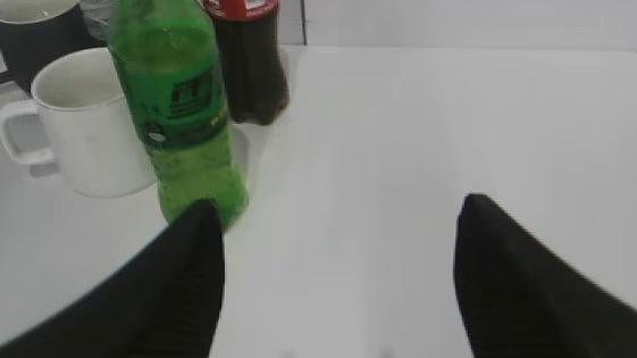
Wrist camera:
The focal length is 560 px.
Question: distance left right from fingers to the white mug? Report lengths in centimeters.
Answer: Close to 18 cm left.

Question: How far must I push the gripper forward so the fingertips line up with the white mug? Report lengths in centimeters.
Answer: It's 27 cm.

